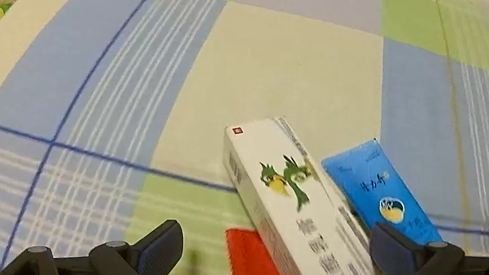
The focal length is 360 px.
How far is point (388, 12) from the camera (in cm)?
33.9
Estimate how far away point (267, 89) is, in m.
0.260
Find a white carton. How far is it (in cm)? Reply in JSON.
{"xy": [310, 233], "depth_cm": 16.0}
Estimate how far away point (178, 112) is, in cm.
23.8
